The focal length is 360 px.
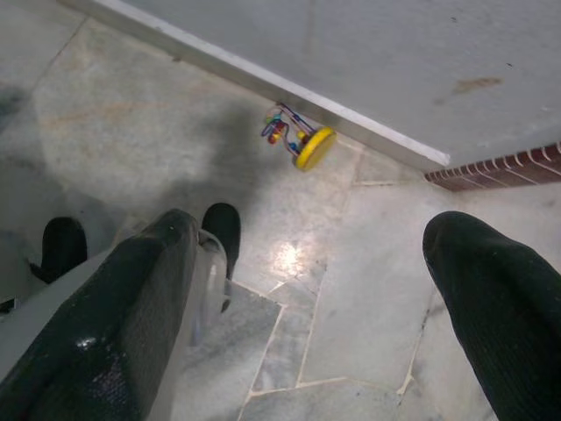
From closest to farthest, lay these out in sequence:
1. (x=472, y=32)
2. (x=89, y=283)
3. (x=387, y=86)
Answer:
(x=89, y=283), (x=472, y=32), (x=387, y=86)

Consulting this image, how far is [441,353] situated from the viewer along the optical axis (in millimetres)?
659

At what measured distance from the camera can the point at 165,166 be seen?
642 mm

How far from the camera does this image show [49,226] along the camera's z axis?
0.629 m

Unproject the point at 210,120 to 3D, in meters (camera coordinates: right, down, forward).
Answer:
(-0.123, -0.156, 0.642)

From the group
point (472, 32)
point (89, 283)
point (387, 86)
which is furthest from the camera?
point (387, 86)

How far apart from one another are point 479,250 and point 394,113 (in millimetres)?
458

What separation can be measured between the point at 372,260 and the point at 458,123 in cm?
29.7

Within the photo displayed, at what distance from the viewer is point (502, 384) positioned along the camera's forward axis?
0.069 m

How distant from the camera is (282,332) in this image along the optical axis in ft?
2.119

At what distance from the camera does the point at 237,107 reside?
2.107ft

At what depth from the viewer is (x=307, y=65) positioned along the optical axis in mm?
470

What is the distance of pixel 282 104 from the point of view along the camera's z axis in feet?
2.007

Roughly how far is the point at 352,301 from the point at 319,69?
0.406 metres

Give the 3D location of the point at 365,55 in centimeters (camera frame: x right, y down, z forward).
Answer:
(9.3, -16.5, 38.7)

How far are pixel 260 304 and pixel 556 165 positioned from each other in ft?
1.560

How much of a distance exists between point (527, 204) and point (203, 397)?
69.0 cm

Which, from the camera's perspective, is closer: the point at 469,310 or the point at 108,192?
the point at 469,310

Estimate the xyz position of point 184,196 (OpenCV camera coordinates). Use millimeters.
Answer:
(-170, -20, 642)

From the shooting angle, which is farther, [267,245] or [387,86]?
[267,245]

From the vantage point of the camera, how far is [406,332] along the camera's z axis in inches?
25.83

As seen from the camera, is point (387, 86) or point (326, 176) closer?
point (387, 86)

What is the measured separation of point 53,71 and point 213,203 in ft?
1.211
